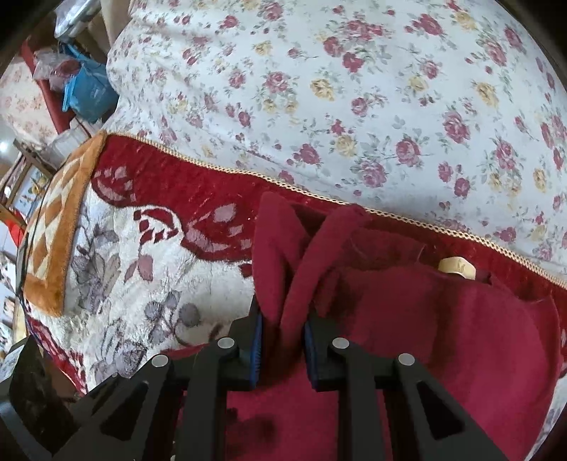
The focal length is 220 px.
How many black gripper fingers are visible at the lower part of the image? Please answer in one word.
Two

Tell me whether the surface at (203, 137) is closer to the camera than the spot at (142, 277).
nope

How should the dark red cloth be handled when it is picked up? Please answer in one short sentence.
Grasp a raised fold gently and lift it slowly so that the fabric does not snag.

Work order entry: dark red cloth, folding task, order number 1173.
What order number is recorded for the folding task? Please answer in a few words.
Order number 1173

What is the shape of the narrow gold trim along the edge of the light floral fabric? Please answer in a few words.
A long, thin strip

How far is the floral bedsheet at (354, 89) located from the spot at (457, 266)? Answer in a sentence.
The floral bedsheet at (354, 89) and the spot at (457, 266) sit about 19.6 cm from each other.

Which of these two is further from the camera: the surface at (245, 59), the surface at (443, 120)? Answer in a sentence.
Checking the surface at (245, 59) against the surface at (443, 120), the farther from the camera turns out to be the surface at (245, 59).

